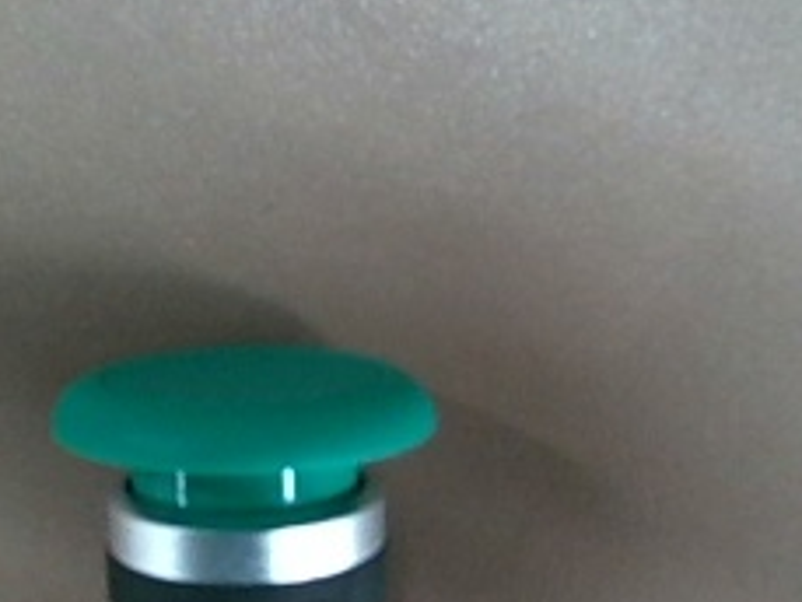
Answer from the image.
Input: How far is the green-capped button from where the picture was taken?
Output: About 12.6 centimeters
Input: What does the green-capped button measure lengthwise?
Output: About 3.7 centimeters
